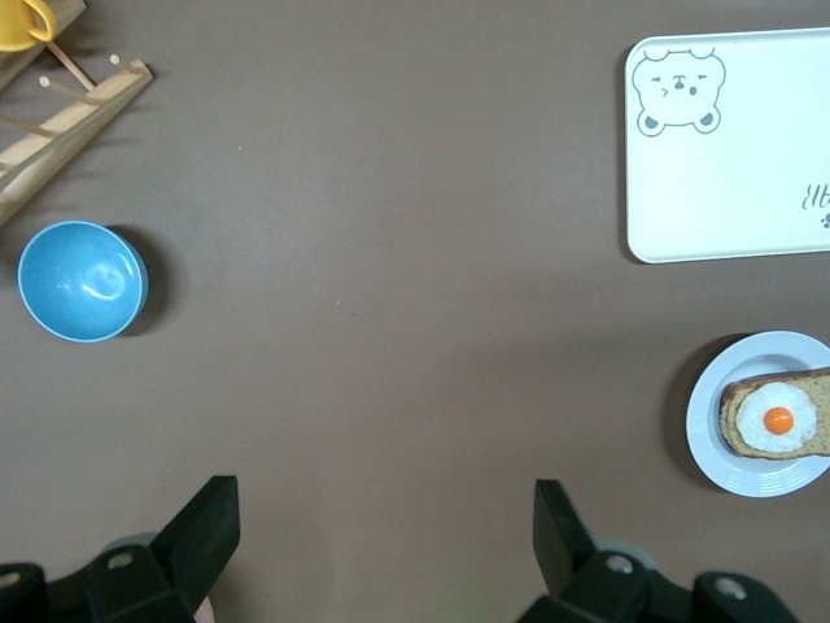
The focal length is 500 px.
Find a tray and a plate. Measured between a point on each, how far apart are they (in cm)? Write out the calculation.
Tray: pixel (728, 110), depth ≈ 61.1 cm
Plate: pixel (773, 351), depth ≈ 62.7 cm
Offset across the image ≈ 30.3 cm
Depth offset = 62.7 − 61.1 = 1.6 cm
Distance = √(offset across the image² + depth offset²) = √(30.3² + 1.6²) = 30.3 cm
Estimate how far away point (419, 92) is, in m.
0.594
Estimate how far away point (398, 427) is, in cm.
64.7
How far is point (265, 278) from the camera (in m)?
0.615
